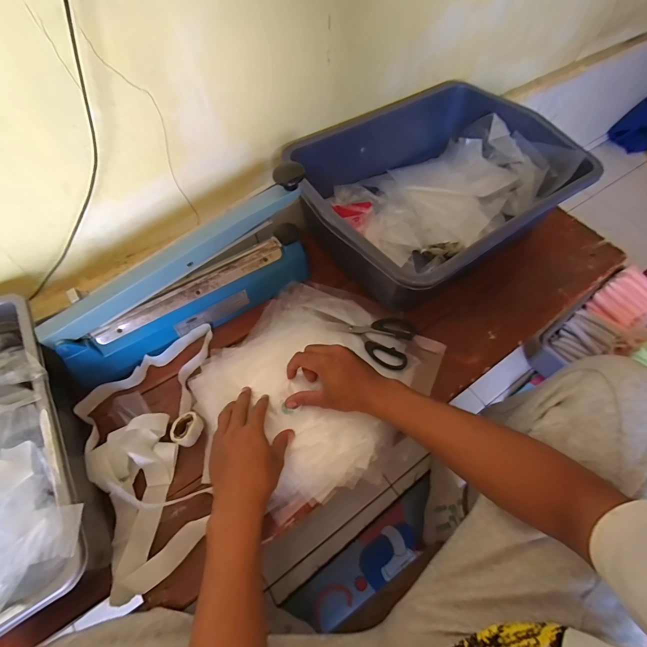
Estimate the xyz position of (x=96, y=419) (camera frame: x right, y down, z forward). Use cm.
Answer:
(-33.1, 14.1, 52.8)

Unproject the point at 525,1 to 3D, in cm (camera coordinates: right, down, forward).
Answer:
(43.8, -69.8, 78.5)

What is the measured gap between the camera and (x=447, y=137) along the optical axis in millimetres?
837

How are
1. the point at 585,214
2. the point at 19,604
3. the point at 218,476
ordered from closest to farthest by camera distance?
the point at 19,604, the point at 218,476, the point at 585,214

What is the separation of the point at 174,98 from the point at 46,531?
1.754 feet

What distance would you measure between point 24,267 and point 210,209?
0.964 ft

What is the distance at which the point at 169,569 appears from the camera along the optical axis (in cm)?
41.7

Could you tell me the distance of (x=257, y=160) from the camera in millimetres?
641

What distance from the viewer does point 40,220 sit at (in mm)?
511

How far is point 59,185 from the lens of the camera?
19.33 inches

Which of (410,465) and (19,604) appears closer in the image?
(19,604)

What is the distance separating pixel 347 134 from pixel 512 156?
1.094ft

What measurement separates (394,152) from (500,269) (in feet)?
1.119

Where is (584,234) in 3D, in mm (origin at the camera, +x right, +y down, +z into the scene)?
(550, -187, 763)

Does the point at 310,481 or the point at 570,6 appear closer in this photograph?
the point at 310,481

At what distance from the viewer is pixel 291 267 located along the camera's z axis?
62.6cm

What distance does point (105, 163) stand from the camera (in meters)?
0.505

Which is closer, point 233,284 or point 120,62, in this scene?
point 120,62

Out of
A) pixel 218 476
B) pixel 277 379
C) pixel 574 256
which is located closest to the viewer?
pixel 218 476

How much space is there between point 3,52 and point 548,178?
0.856 m

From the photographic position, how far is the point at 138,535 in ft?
1.454

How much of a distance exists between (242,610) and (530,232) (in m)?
0.779

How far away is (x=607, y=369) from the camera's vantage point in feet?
1.399
